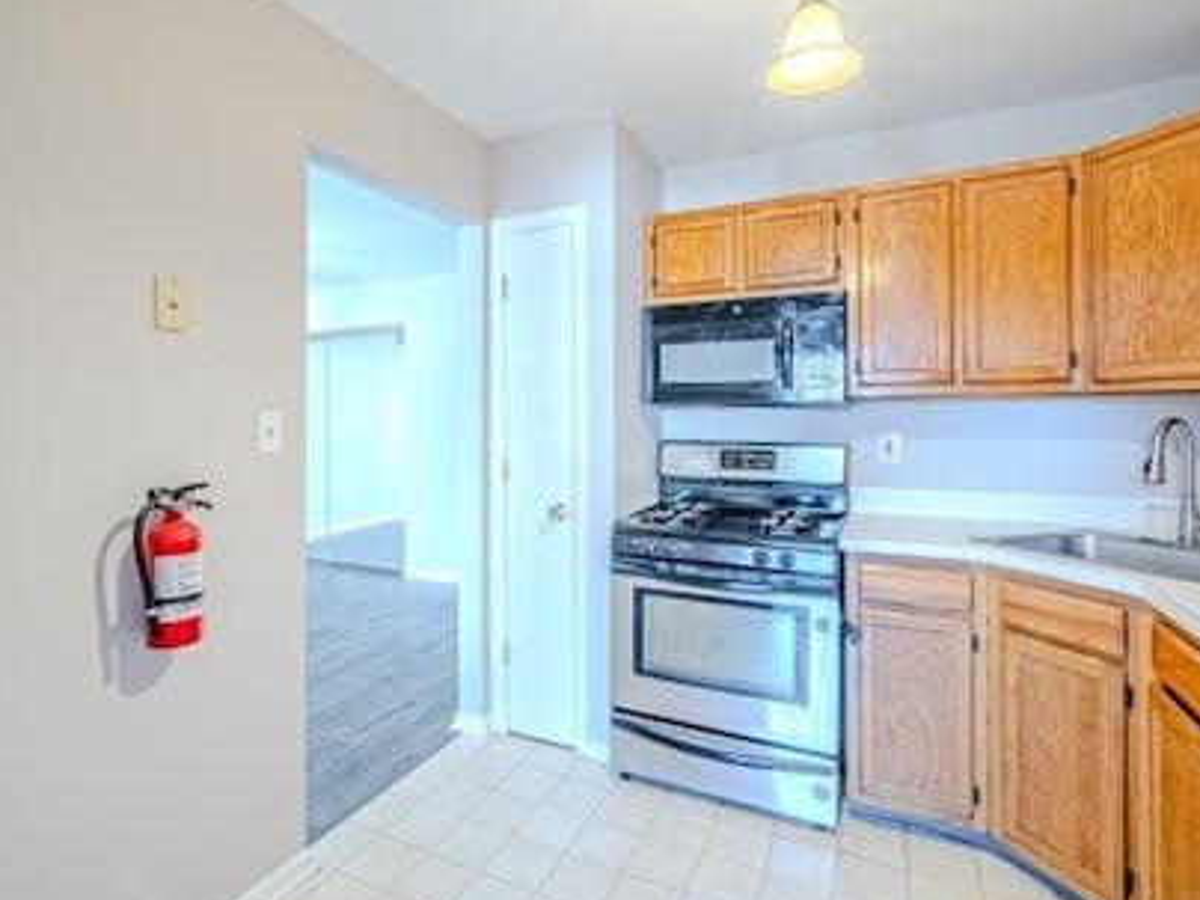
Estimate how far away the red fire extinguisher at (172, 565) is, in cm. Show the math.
Opposite edges: (174, 487), (163, 650)
True size: about 35.9 cm
Size in pixels = sqrt((174 - 163)^2 + (650 - 487)^2) = 163 px
Focal length: about 650 px
Distance = focal length * true size / size in pixels = 650 * 35.9 / 163 = 143.2 cm
